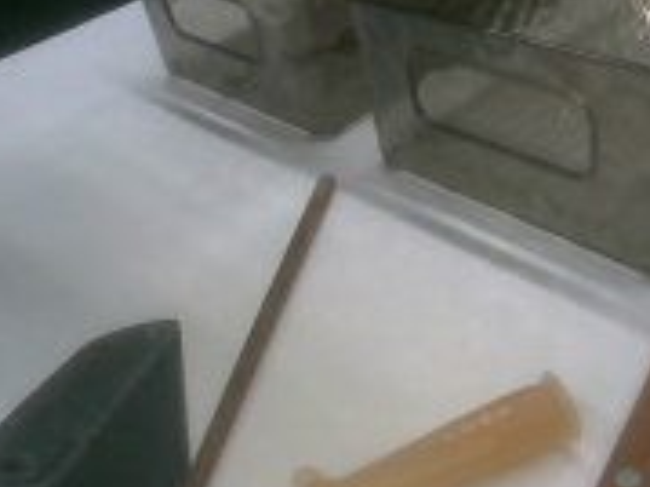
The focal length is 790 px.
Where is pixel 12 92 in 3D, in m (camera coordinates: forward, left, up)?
(0.501, 0.187, 0.090)

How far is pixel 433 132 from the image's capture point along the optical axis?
31.5cm

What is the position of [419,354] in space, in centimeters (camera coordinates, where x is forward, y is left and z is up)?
(25.8, -3.2, -3.7)

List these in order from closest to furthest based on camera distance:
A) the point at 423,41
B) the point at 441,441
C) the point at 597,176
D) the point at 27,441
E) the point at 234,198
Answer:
1. the point at 27,441
2. the point at 441,441
3. the point at 597,176
4. the point at 423,41
5. the point at 234,198

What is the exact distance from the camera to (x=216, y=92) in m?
0.45

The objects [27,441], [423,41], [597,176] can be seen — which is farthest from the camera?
[423,41]

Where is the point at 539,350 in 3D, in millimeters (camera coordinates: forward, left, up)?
(249, -69, -35)

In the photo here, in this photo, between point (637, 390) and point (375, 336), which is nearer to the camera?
point (637, 390)

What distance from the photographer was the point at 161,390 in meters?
0.09

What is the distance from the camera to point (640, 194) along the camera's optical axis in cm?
24.7

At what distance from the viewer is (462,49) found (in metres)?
0.28

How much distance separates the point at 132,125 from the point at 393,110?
0.17m

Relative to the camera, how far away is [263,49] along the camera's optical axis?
0.38 meters

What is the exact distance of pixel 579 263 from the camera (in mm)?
277

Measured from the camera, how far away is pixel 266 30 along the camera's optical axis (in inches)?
14.50

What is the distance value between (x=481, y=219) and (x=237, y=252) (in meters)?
0.10

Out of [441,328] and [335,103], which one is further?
[335,103]

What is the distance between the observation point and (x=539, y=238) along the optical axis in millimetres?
293

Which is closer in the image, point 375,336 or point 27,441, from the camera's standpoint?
point 27,441

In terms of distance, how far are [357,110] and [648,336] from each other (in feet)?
0.64

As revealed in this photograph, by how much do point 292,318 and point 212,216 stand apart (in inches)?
3.31

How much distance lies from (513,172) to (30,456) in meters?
0.24

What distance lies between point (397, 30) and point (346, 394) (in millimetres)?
137
